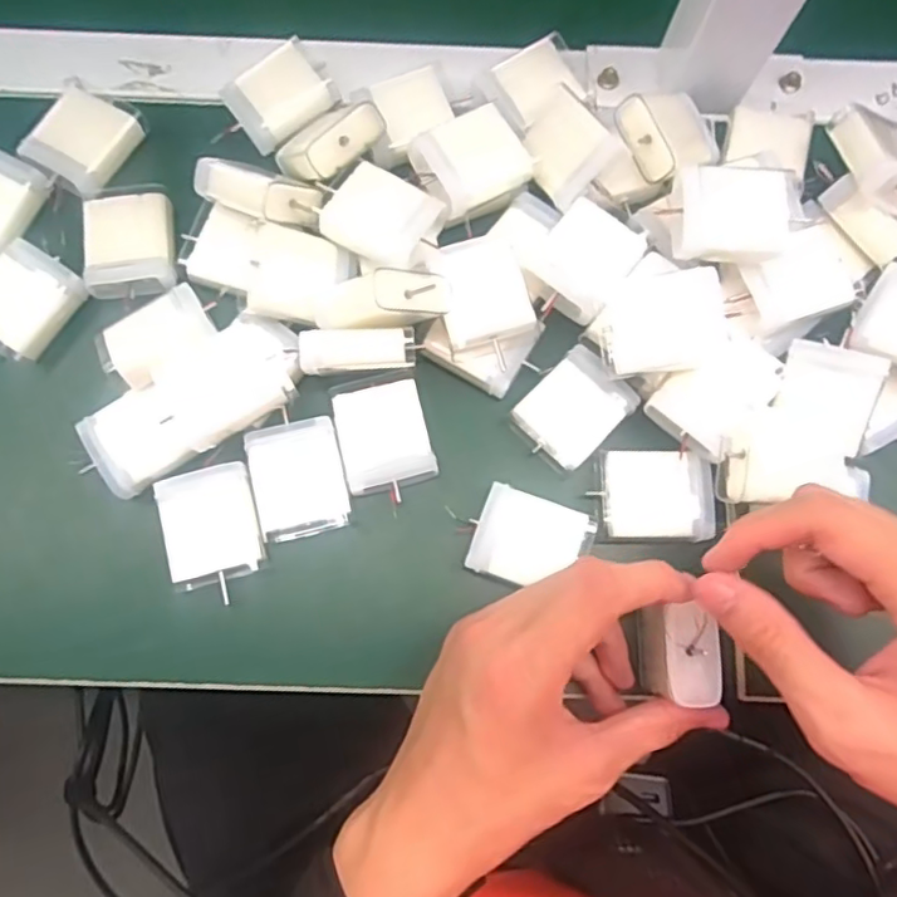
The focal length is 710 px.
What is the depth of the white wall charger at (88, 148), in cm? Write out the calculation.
Endpoints: (113, 103), (54, 174)
Actual size ~ 4.7 cm
Size in the image = sqrt((113 - 54)**2 + (174 - 103)**2) = 92 px
Distance from the camera = focal length * actual size / size in the image = 710 * 4.7 / 92 = 36.3 cm
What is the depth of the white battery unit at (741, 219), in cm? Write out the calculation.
Endpoints: (682, 213), (791, 213)
Actual size ~ 4.9 cm
Size in the image = 791 - 682 = 109 px
Distance from the camera = focal length * actual size / size in the image = 710 * 4.9 / 109 = 31.9 cm
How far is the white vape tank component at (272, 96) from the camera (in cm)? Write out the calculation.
Endpoints: (239, 125), (315, 69)
Actual size ~ 4.9 cm
Size in the image = sqrt((315 - 239)**2 + (125 - 69)**2) = 94 px
Distance from the camera = focal length * actual size / size in the image = 710 * 4.9 / 94 = 37.0 cm
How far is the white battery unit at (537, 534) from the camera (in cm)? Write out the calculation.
Endpoints: (483, 506), (590, 546)
Actual size ~ 5.2 cm
Size in the image = sqrt((590 - 483)**2 + (546 - 506)**2) = 114 px
Distance from the camera = focal length * actual size / size in the image = 710 * 5.2 / 114 = 32.4 cm
